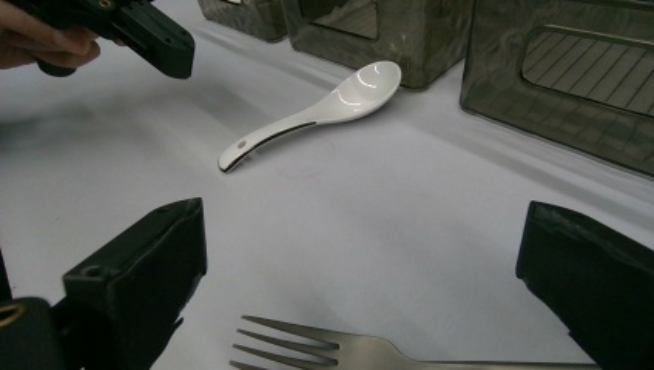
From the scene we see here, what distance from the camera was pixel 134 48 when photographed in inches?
7.38

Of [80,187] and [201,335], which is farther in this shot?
[80,187]

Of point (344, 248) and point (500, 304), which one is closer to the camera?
point (500, 304)

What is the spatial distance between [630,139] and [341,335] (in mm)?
164

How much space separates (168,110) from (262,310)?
20.9 cm

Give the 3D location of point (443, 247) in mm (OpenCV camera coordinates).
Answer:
(55, 29, 157)

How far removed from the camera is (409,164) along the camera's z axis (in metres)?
0.196

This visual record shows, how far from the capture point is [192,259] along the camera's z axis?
0.078 metres

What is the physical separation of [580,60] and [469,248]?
6.99 inches

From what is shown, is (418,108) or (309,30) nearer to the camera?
(418,108)

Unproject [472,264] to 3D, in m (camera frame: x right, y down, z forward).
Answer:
(0.065, 0.036, 0.149)

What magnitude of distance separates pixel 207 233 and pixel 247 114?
0.109 meters

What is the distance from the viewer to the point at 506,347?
125 millimetres

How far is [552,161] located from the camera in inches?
7.10

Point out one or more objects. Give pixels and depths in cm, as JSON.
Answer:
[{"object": "fork", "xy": [324, 350], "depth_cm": 13.4}]

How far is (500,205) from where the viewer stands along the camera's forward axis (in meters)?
0.168

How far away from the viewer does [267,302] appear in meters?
0.154

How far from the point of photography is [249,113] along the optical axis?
26.1 cm
